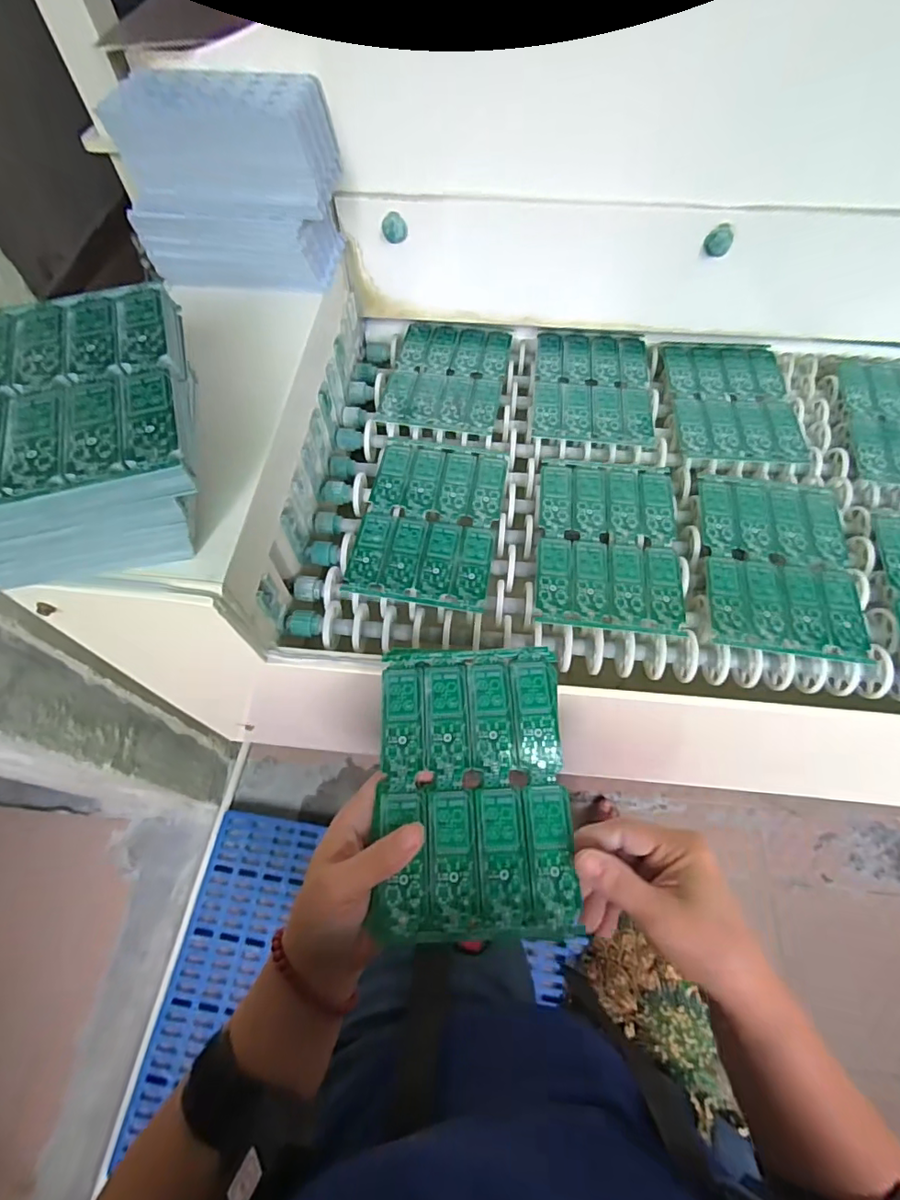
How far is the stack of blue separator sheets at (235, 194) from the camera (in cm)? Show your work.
Edges: (105, 132), (334, 132)
Actual size ≈ 19.4 cm
Size in the image = 334 − 105 = 229 px
Focal length ≈ 530 px
Distance from the camera = focal length × actual size / size in the image = 530 × 19.4 / 229 = 44.9 cm
